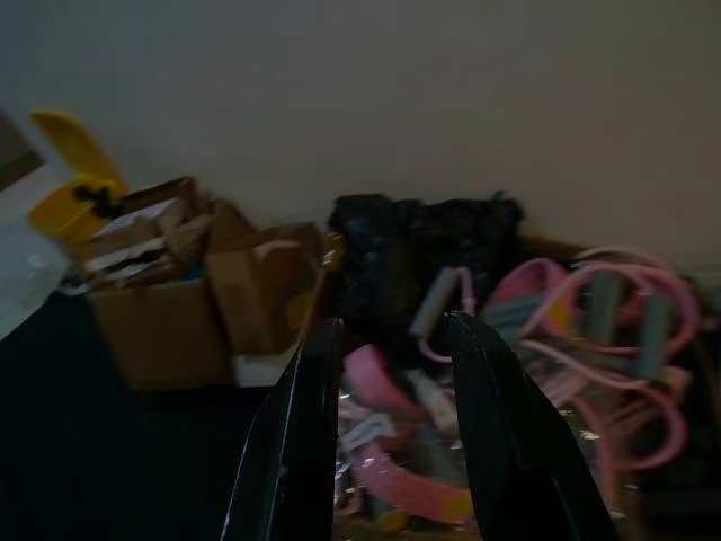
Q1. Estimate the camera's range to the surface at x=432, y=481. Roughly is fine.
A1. ~46cm.

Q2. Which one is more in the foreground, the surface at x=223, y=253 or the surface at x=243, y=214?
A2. The surface at x=223, y=253.

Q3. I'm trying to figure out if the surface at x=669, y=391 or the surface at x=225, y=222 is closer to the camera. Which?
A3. The surface at x=669, y=391.

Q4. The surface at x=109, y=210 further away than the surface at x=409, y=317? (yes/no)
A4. Yes.

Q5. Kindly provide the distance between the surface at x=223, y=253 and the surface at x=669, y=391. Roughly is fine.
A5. ~73cm.

